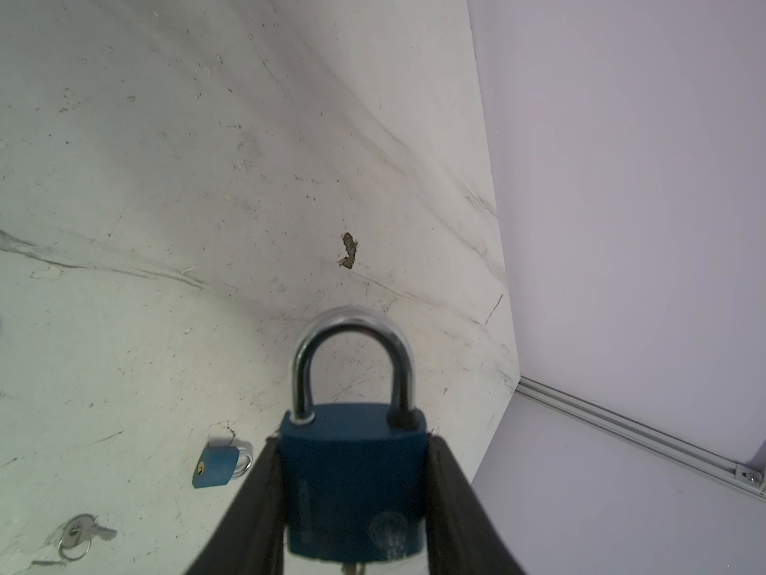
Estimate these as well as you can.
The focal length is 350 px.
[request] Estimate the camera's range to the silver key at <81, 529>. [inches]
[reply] 7.8 inches
